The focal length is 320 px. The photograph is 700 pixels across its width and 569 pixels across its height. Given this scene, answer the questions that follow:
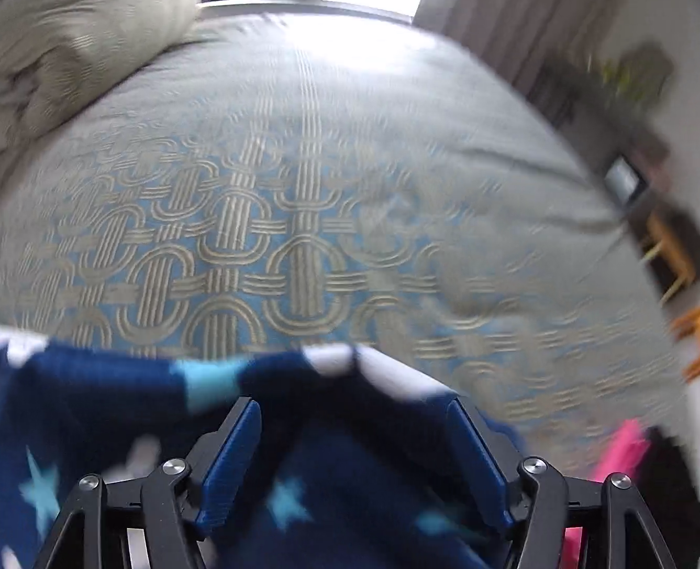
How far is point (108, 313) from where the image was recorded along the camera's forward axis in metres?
0.215

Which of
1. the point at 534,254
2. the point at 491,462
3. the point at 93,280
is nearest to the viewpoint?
the point at 491,462

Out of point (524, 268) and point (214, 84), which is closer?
point (524, 268)

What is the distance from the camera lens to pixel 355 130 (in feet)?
1.327

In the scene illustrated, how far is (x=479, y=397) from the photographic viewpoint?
21.6 centimetres

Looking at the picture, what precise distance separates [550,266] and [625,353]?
147mm

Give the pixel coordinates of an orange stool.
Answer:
[698,342]

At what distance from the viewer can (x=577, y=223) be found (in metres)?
0.383

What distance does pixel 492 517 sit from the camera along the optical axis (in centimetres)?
6.1

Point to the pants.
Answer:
[90, 420]

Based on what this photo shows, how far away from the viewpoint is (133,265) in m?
0.243

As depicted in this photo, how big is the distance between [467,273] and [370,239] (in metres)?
0.093

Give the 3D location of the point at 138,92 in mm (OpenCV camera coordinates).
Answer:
(-388, -364, 418)

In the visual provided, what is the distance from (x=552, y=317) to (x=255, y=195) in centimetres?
31.9

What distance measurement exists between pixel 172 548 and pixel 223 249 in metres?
0.243

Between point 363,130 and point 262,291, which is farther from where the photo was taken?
point 363,130

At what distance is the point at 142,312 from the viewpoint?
0.220 meters

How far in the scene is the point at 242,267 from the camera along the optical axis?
0.821 feet

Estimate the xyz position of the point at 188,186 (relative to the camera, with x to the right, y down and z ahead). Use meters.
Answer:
(-0.175, -0.110, 0.308)
